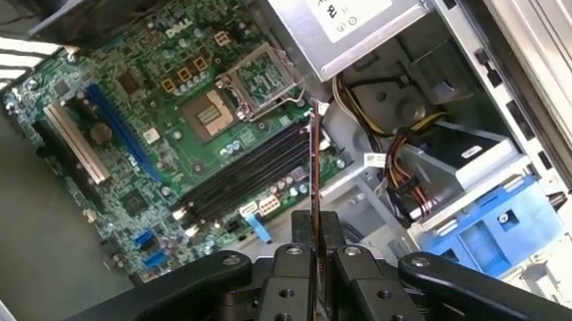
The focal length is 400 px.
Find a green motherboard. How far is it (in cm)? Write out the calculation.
Position in the image: (170, 129)
Edges: (76, 202), (289, 64)
Size in the image = √((289 − 76)² + (202 − 64)²) = 254 px
True size ≈ 24.8 cm
Distance from the camera = focal length × true size / size in the image = 400 × 24.8 / 254 = 39.1 cm
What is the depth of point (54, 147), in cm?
37.3
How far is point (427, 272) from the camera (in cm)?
10.2
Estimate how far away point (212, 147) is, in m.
0.382
